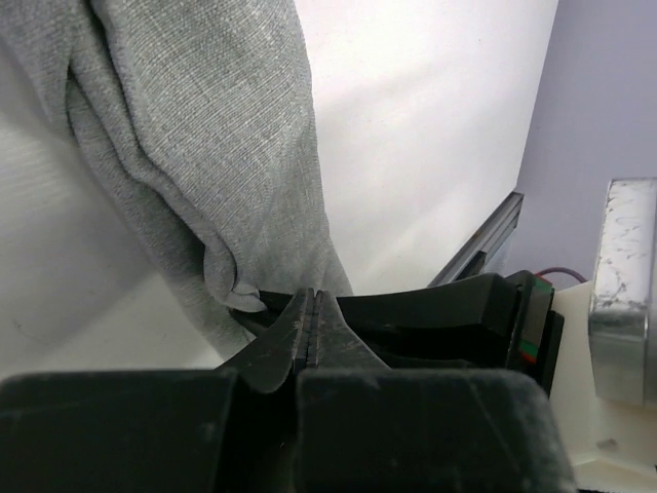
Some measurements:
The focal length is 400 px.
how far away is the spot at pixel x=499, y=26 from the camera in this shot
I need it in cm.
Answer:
about 38.5 cm
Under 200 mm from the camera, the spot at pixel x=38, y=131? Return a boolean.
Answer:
true
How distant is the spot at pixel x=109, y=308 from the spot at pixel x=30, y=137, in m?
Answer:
about 0.063 m
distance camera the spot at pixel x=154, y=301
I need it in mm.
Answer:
about 161 mm
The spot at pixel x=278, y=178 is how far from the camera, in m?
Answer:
about 0.154 m
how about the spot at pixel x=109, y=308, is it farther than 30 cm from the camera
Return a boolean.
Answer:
false
